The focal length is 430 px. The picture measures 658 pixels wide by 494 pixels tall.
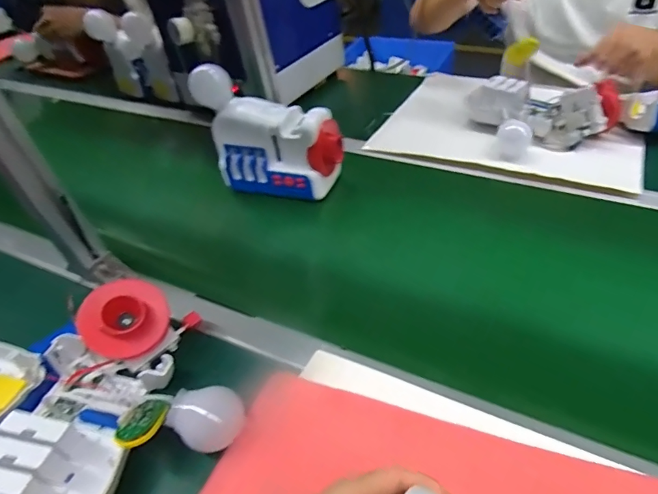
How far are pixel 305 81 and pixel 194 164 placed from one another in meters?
0.406

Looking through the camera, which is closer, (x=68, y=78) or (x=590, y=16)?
(x=590, y=16)

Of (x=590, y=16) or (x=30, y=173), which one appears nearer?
(x=30, y=173)

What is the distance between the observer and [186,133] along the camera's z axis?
110.9 centimetres

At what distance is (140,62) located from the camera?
3.192 ft

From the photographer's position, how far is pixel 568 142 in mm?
718

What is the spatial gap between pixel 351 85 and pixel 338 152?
1.654ft

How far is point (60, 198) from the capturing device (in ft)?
1.788

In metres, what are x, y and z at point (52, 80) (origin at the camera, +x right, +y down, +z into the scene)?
(-0.660, -0.401, 1.154)

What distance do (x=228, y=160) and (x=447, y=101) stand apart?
1.372 ft

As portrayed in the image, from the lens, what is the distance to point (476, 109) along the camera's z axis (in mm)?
802

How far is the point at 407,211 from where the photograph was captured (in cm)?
84.7

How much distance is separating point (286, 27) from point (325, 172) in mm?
380

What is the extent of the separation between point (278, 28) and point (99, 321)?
0.649 metres

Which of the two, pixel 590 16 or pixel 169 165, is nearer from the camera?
pixel 590 16

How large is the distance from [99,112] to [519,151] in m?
0.895

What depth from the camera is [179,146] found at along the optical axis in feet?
3.669

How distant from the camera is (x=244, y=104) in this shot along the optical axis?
682 mm

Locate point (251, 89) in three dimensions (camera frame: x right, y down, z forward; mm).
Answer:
(-136, -286, 825)

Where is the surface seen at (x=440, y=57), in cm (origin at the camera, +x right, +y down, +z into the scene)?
(39.4, -65.6, 149.9)

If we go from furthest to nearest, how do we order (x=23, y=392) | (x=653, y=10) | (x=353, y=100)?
(x=353, y=100)
(x=653, y=10)
(x=23, y=392)

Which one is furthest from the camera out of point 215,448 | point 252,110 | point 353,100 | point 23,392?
point 353,100

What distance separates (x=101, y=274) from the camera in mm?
611
